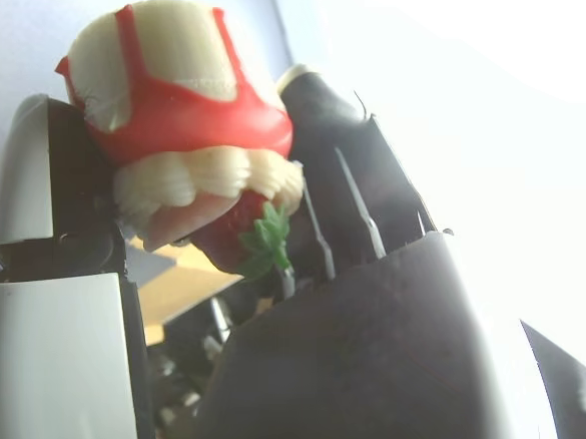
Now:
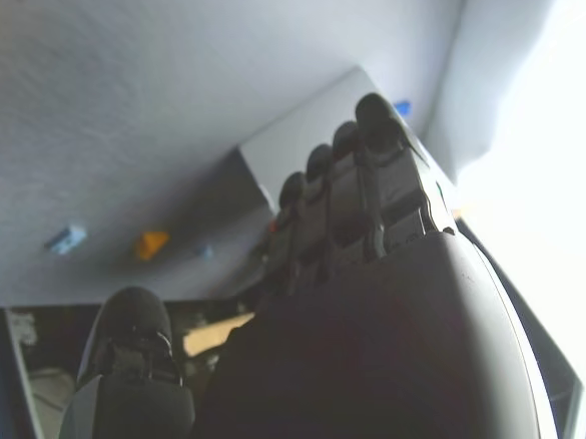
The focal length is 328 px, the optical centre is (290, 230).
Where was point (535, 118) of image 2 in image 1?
[364, 53]
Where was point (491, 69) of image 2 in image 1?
[312, 16]
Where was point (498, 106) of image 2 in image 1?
[333, 52]
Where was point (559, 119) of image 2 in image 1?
[381, 47]
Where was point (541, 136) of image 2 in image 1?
[376, 70]
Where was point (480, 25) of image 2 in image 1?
out of view
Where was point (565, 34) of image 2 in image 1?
out of view
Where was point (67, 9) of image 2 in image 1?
out of view
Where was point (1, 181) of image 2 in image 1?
out of view
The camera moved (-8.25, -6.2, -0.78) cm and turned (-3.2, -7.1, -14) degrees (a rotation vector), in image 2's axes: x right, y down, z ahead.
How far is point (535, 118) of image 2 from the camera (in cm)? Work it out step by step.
In image 1: (364, 53)
Lens distortion: small
Corrected for the turn = (364, 53) rotated by (3.2, 7.1, 14) degrees = (458, 50)
Shift in x = 458 − 535 = -77 px
Pixels from centre = 458 − 290 = 168 px
Depth = (focal length × move right − pixels from centre × move ahead) / shift = (328 × (-8.25) − 168 × (-0.78)) / (-77) = (-2706 − (-131.04)) / (-77) = -2574.96 / (-77) = 33.4 cm
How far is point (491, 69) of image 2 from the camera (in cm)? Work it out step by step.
In image 1: (312, 16)
Lens distortion: small
Corrected for the turn = (312, 16) rotated by (3.2, 7.1, 14) degrees = (412, 1)
Shift in x = 412 − 491 = -79 px
Pixels from centre = 412 − 290 = 122 px
Depth = (focal length × move right − pixels from centre × move ahead) / shift = (328 × (-8.25) − 122 × (-0.78)) / (-79) = (-2706 − (-95.16)) / (-79) = -2610.84 / (-79) = 33.0 cm
